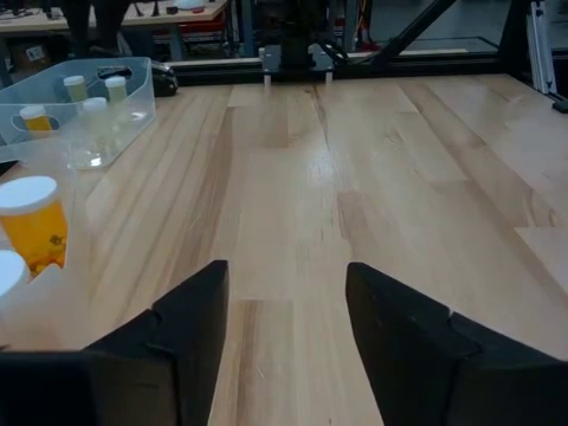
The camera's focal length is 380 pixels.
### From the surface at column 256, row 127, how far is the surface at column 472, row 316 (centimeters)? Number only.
36.2

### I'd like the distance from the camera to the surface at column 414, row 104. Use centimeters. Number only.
57.2

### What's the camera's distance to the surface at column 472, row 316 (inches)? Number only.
10.3

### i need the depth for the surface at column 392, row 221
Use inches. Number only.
13.6

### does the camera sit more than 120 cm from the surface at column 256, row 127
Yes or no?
no

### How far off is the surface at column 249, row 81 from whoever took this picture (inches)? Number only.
27.0

